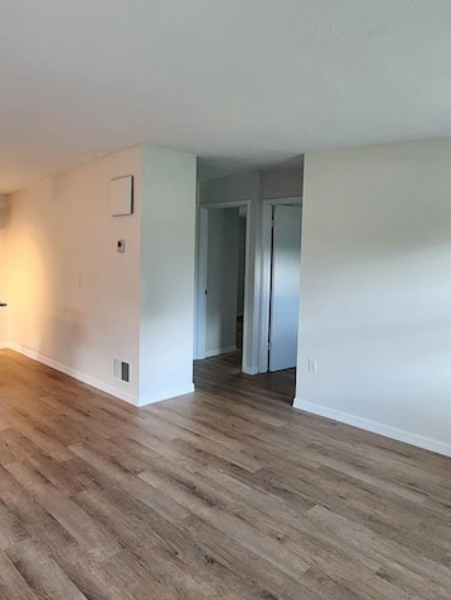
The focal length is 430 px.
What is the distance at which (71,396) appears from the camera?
446cm

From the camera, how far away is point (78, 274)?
4847 mm

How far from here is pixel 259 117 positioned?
302cm

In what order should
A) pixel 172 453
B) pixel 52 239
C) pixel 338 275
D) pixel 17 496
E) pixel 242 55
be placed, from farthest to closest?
pixel 52 239 → pixel 338 275 → pixel 172 453 → pixel 17 496 → pixel 242 55

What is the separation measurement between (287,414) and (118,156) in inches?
118

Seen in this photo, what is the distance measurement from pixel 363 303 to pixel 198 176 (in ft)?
9.59

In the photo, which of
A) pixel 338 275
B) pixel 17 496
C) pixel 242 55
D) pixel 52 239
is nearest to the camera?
pixel 242 55

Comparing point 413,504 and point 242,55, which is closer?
point 242,55

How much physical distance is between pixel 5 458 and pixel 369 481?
8.44ft

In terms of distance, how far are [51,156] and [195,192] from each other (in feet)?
4.90

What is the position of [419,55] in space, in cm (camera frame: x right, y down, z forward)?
(90, -116, 206)

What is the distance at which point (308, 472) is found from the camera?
319 cm

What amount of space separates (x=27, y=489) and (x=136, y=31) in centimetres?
270

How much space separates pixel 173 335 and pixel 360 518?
2351 mm

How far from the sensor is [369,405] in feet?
13.2

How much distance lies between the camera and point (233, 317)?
22.4 feet

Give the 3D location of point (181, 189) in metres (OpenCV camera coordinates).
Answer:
(-0.47, -1.13, 4.25)

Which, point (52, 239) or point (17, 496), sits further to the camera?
point (52, 239)

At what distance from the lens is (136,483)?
286 centimetres

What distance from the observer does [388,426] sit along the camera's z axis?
3.95 meters

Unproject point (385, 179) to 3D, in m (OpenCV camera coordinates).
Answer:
(1.34, -1.05, 3.79)

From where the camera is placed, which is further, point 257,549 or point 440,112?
point 440,112

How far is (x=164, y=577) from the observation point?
209cm
